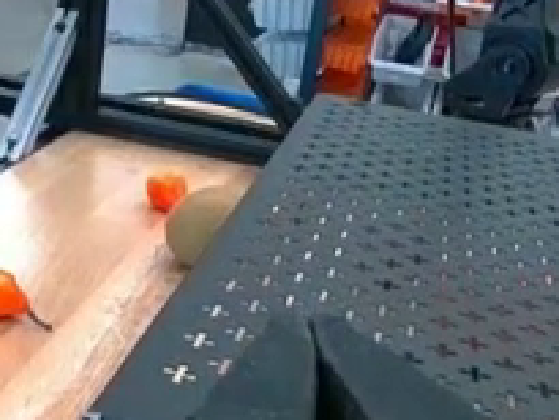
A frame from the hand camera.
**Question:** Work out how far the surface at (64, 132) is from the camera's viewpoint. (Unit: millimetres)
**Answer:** 1046 mm.

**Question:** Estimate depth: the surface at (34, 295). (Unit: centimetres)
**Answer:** 62.0 cm.

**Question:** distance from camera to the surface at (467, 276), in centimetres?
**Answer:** 28.6 cm.

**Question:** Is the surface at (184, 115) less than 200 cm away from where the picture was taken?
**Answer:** Yes.

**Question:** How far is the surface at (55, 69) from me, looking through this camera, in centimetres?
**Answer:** 97.8 cm.

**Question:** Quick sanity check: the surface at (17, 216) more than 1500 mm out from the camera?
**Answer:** No.

